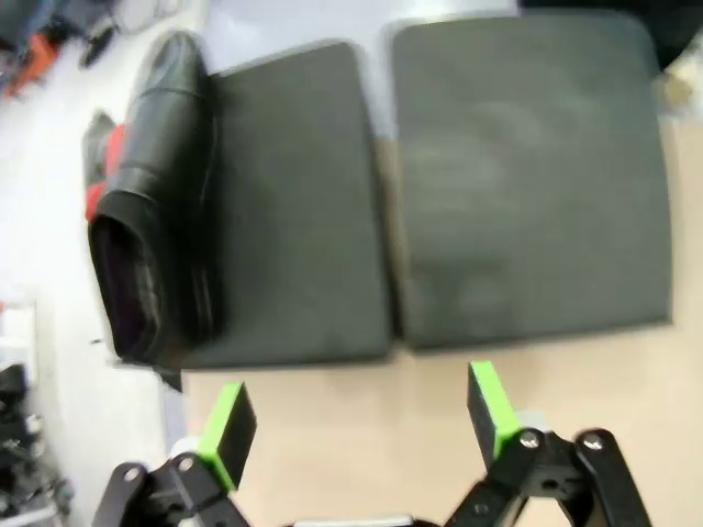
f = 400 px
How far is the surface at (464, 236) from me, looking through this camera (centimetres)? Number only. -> 26.8
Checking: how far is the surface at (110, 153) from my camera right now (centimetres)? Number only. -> 63.5
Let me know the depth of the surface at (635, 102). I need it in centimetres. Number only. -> 22.0
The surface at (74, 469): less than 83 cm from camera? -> no
